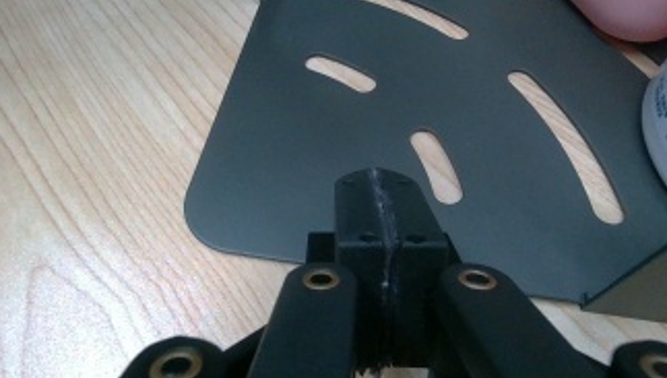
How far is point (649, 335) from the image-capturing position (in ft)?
0.334

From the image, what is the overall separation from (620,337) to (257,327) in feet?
0.273

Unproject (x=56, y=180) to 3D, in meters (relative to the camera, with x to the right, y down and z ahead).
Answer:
(-0.080, -0.002, 0.128)

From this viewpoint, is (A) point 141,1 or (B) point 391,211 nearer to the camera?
(B) point 391,211

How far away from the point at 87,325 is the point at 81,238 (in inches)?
0.96

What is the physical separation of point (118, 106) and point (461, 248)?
0.113 metres

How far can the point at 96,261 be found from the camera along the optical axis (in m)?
0.114

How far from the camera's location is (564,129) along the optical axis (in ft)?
0.431

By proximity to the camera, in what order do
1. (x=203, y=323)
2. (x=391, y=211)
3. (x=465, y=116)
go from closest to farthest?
(x=391, y=211), (x=203, y=323), (x=465, y=116)

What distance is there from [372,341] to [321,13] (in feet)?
0.404

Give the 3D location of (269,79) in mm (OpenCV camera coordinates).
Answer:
(-21, -35, 144)

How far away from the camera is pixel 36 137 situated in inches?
5.36

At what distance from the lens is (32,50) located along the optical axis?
6.17 inches

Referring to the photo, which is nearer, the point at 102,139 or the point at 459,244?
the point at 459,244

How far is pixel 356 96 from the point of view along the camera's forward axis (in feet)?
0.459

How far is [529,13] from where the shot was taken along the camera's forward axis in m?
0.158

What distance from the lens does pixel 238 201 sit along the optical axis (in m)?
0.121
